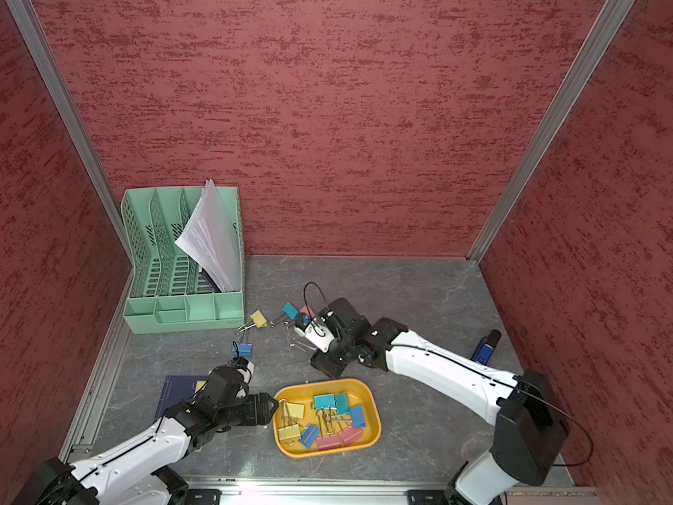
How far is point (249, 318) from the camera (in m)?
1.059
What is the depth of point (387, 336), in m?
0.596
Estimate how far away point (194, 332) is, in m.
1.045
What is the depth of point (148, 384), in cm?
93.8
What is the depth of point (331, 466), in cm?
81.4
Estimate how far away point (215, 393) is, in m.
0.661
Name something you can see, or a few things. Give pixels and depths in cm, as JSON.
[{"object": "teal white binder clip", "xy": [321, 402], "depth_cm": 89.1}, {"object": "yellow plastic storage box", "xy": [326, 418], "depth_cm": 87.6}, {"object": "pink binder clip back", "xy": [332, 441], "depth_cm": 84.5}, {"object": "yellow binder clip", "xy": [287, 432], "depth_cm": 83.5}, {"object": "teal binder clip", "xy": [343, 399], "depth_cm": 88.7}, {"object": "pink binder clip", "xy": [351, 436], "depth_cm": 83.1}]
